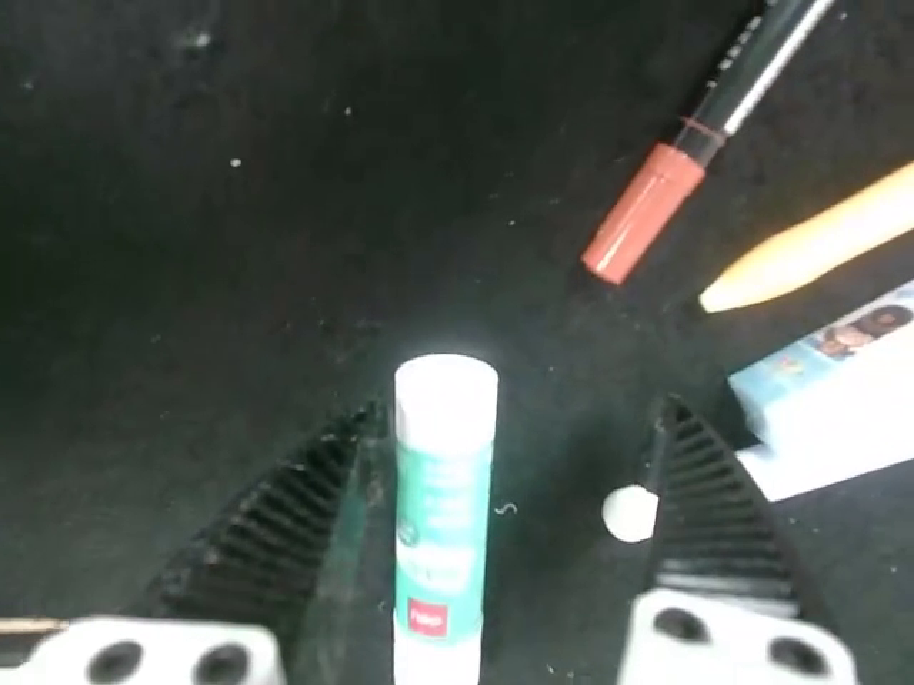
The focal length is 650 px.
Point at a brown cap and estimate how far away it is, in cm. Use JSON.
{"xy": [671, 174], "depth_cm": 11.7}
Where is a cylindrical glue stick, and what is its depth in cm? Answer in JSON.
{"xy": [446, 391], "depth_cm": 11.4}
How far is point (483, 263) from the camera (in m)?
0.128
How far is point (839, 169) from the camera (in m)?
0.127
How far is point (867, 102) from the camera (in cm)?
12.3
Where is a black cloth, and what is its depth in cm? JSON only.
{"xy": [267, 200], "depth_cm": 12.0}
